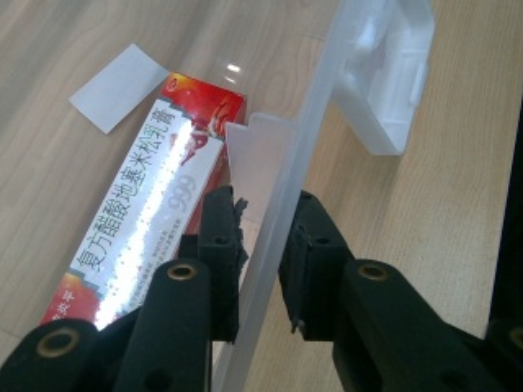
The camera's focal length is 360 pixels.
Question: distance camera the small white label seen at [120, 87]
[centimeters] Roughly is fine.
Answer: 21

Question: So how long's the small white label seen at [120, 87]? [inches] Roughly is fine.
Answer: 2

